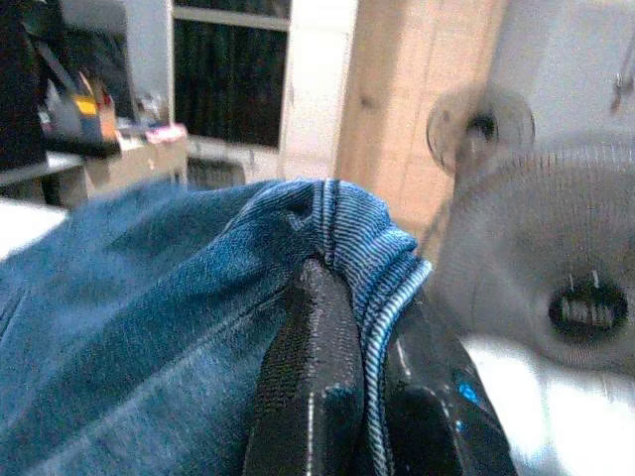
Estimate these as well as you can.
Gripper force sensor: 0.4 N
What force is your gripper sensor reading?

0.4 N

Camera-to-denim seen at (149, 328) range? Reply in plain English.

102 mm.

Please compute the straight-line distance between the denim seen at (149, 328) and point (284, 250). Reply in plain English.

Roughly 39 mm in a straight line.

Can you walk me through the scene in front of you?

My dark gripper is holding up a piece of blue denim, which drapes away to the left over a white surface. Behind it is a blurry room with a cluttered desk on the left, a dark window and pale doors or panels in the middle. A large grey, rounded object with a dark opening is on the right.

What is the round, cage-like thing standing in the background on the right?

An electric fan, it seems.

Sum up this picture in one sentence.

A dark gripper pinches a fold of blue denim above a white surface in a blurry indoor room.

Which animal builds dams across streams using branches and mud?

The beaver.

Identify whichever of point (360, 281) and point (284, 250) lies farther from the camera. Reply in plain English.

Point (284, 250) is deeper.

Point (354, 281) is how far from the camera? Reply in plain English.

77 mm, roughly.

